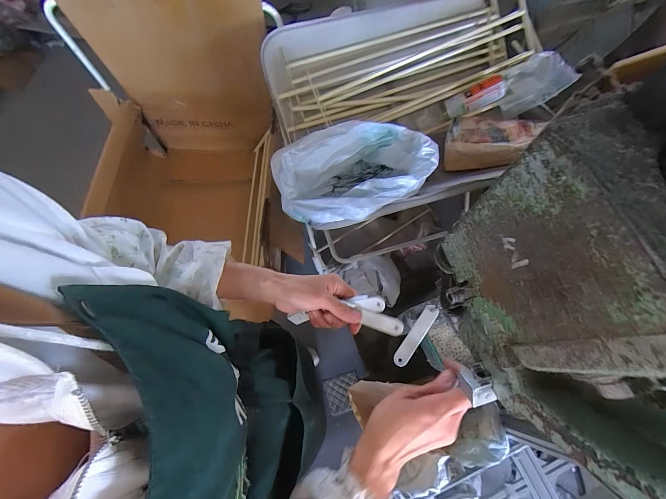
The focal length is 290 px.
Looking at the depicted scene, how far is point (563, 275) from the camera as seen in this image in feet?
0.403

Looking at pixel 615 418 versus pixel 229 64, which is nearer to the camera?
pixel 615 418

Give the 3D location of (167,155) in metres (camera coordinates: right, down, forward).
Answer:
(-0.866, -0.492, 1.508)

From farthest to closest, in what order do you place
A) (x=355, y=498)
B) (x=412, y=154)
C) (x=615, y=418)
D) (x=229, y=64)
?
(x=229, y=64)
(x=412, y=154)
(x=355, y=498)
(x=615, y=418)

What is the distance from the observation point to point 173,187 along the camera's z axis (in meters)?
1.519

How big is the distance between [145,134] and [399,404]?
164.6 centimetres

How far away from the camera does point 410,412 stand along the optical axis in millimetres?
284

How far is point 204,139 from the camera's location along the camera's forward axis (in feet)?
4.888

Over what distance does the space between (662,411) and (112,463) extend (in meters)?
0.271

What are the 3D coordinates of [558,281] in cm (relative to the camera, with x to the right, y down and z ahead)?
(9.9, 1.4, 12.7)

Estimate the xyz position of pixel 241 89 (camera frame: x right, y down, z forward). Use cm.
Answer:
(-39.6, -68.7, 124.5)

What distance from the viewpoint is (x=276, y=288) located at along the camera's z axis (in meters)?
0.361

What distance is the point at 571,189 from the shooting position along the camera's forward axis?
10.9cm

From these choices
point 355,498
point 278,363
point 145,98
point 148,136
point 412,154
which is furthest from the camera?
point 148,136

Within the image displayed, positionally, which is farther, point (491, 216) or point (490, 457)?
point (490, 457)

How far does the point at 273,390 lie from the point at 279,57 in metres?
0.906

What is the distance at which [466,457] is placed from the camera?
108.7 centimetres

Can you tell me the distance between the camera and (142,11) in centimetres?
94.1

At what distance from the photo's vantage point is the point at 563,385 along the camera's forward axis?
0.177 meters

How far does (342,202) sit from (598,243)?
50.2 cm

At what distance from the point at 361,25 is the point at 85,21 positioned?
902mm

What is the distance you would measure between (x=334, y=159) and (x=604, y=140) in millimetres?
567

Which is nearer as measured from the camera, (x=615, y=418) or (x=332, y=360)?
(x=615, y=418)
